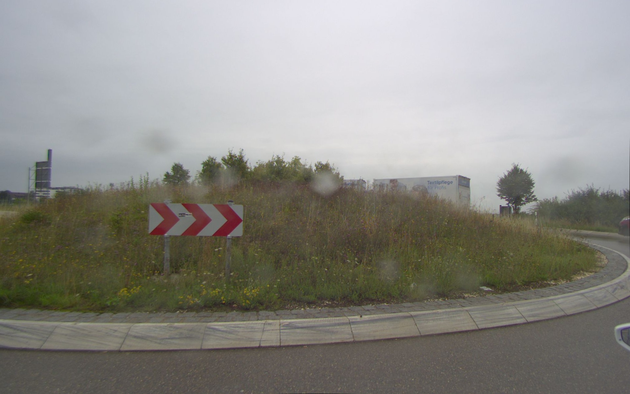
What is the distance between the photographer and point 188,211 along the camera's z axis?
5238 millimetres

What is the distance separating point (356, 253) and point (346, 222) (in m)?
2.13

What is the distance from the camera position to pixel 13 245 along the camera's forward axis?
6.47 metres

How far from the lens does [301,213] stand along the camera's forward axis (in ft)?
27.7

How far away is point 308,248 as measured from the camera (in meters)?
6.27

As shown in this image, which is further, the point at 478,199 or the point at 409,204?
the point at 478,199

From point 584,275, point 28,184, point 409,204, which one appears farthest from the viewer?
point 28,184

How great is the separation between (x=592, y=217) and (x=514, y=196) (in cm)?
825

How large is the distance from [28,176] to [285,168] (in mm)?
27005

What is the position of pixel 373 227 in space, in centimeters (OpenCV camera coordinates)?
(125, 60, 714)

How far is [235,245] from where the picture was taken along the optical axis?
6.91m

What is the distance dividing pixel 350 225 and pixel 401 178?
2016 centimetres

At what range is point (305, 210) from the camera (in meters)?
8.79

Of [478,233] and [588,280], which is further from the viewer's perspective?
[478,233]

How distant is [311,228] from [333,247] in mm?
856

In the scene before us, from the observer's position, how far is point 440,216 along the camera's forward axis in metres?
9.82

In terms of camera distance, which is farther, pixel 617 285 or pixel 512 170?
pixel 512 170

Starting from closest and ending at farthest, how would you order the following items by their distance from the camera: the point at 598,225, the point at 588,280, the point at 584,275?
the point at 588,280 → the point at 584,275 → the point at 598,225

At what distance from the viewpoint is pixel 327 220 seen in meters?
8.23

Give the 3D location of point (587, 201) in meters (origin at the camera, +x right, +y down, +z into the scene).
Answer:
(22.67, 0.16, 27.12)

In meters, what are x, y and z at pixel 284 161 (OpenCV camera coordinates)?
(-1.62, -1.79, 15.77)

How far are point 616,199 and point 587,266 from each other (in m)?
29.8

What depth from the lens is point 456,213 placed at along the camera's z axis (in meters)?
11.1
